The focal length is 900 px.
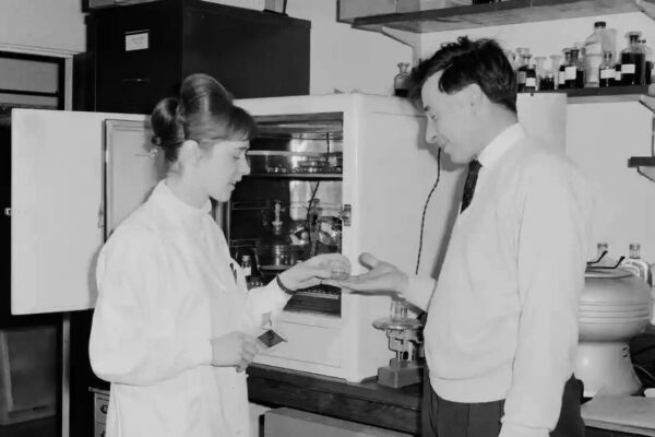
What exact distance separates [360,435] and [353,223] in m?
0.54

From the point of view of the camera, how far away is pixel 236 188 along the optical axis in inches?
109

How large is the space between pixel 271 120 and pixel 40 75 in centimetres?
339

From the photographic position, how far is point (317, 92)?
3480 millimetres

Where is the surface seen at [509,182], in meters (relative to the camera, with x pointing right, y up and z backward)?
(0.32, 0.06, -1.60)

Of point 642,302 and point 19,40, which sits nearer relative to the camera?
point 642,302

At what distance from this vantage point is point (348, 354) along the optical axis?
2355 mm

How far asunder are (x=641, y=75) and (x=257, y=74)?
4.17ft

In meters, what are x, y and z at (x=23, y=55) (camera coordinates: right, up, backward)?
(-1.44, 0.77, -4.27)

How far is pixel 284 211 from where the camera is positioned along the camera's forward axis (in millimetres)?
2941

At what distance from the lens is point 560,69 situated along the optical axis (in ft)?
8.64

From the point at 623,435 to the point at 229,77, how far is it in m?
1.71

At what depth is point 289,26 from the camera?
3.23m

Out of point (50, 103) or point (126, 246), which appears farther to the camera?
point (50, 103)

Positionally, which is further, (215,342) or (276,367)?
(276,367)

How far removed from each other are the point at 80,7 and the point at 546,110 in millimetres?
2796

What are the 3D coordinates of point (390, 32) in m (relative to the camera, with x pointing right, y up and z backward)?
(0.21, 0.61, -2.97)

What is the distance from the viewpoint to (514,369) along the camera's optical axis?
1560 millimetres

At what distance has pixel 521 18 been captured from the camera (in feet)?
8.95

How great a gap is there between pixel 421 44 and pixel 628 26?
29.4 inches

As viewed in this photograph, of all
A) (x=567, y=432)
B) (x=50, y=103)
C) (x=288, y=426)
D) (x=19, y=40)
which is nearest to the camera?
(x=567, y=432)

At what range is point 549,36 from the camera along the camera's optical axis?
2.75m

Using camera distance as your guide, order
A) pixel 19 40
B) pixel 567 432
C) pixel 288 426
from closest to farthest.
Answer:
pixel 567 432
pixel 288 426
pixel 19 40
